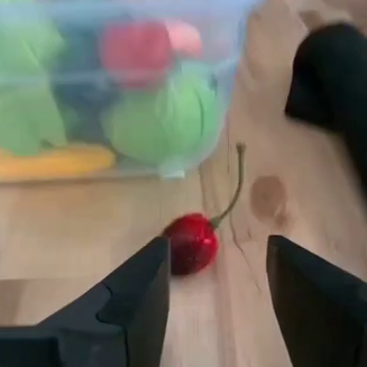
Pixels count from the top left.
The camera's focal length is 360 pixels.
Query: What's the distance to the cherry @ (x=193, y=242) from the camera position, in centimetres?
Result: Looks like 12.9 centimetres.
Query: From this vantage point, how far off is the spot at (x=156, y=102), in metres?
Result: It's about 0.137 metres away.
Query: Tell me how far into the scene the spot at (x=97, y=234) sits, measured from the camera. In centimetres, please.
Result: 14.8 centimetres.
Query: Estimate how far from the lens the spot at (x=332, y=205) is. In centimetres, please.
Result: Roughly 15.7 centimetres from the viewpoint.
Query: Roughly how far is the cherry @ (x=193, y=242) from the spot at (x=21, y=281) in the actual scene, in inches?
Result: Around 2.5 inches, point to point.
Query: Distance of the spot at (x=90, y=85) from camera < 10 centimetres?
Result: No
